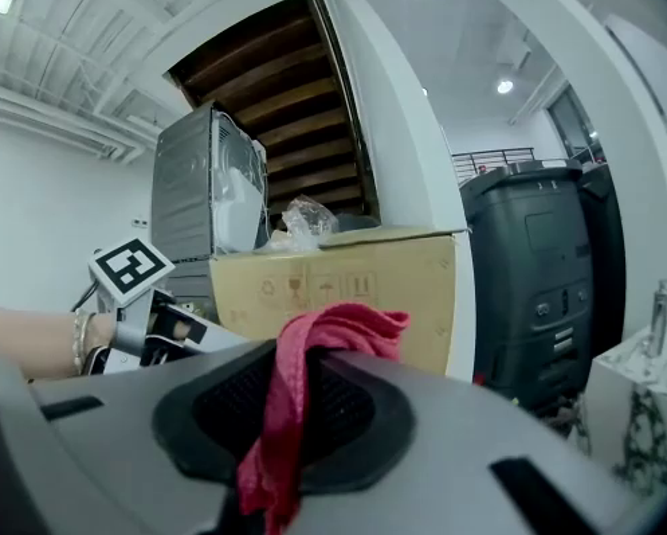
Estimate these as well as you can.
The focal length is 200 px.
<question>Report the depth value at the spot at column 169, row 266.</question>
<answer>The depth is 154 millimetres.</answer>
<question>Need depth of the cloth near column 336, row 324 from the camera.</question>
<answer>113 millimetres from the camera.</answer>
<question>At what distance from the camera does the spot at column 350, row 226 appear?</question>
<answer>1273 millimetres.</answer>
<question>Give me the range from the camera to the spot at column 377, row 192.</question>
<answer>2125 millimetres, roughly.</answer>
